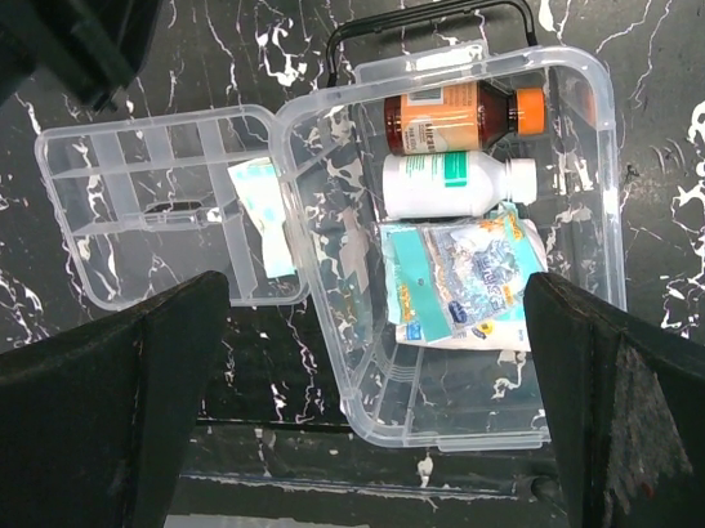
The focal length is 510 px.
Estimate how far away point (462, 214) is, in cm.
33.8
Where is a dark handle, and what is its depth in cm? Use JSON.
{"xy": [463, 5], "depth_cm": 25.8}
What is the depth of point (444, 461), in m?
0.471
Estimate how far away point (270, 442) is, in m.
0.498
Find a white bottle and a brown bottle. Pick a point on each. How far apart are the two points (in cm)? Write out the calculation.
White bottle: at (451, 183), depth ≈ 32.7 cm
Brown bottle: at (463, 116), depth ≈ 31.0 cm
Difference in the image plane ≈ 4.0 cm
Depth difference = 32.7 - 31.0 = 1.7 cm
Total distance = √(difference in the image plane² + depth difference²) = √(4.0² + 1.7²) = 4.3 cm
